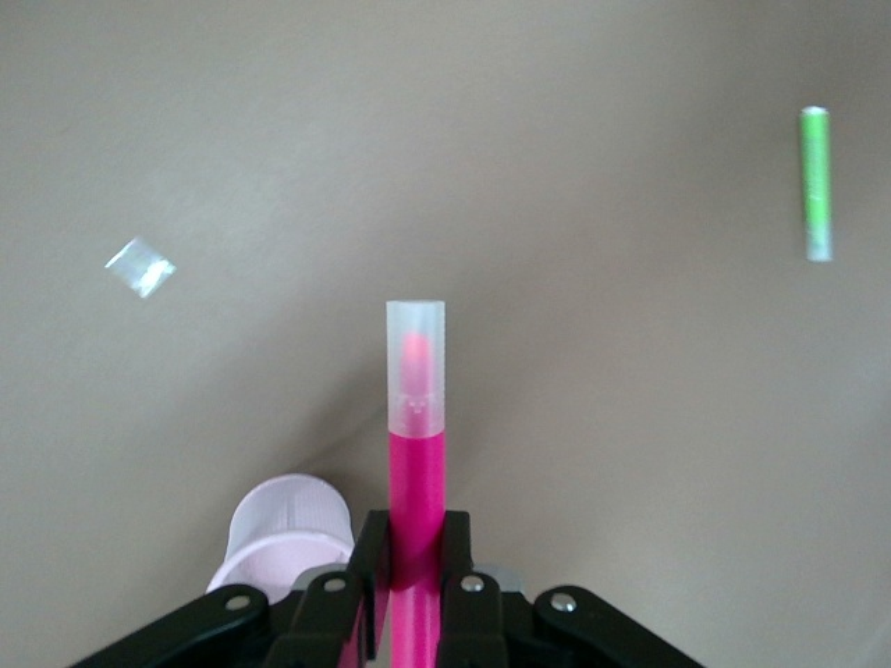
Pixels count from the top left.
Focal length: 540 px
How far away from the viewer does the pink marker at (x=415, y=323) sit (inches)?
5.6 inches
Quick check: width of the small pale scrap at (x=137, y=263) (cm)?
3.0 centimetres
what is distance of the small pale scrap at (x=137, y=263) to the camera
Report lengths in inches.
13.1 inches
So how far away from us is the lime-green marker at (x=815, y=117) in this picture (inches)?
18.0 inches
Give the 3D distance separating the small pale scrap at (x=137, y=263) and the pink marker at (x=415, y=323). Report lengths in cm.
27.1 centimetres
